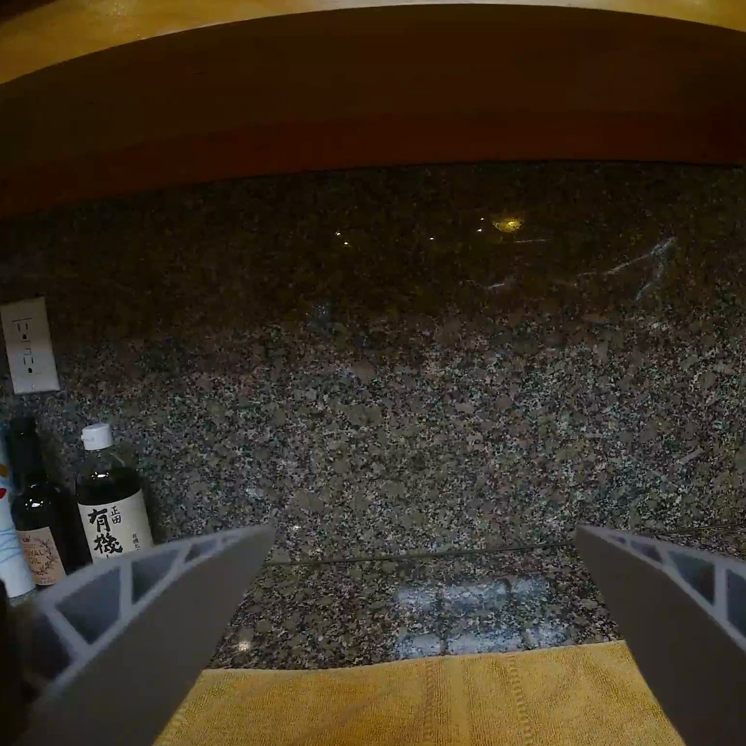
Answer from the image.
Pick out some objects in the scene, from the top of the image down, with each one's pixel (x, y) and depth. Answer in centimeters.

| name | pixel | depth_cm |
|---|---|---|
| white electrical outlet | [27, 337] | 49.3 |
| soy sauce bottle | [111, 501] | 45.5 |
| dark glass bottle | [50, 536] | 46.3 |

